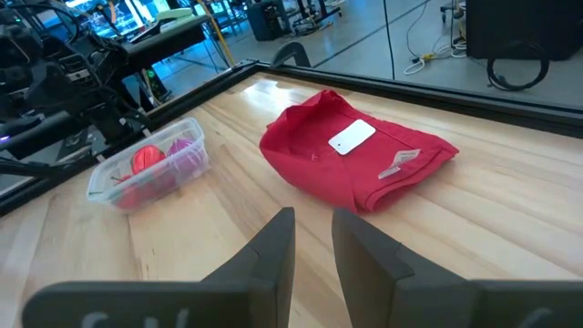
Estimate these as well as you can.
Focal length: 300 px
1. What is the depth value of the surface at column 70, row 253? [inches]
15.4
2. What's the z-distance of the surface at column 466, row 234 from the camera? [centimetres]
22.5
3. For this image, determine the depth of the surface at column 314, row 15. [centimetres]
482.1
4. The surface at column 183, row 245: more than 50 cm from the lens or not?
No.
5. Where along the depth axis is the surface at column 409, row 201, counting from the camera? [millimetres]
269
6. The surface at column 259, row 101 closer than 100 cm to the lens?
Yes.
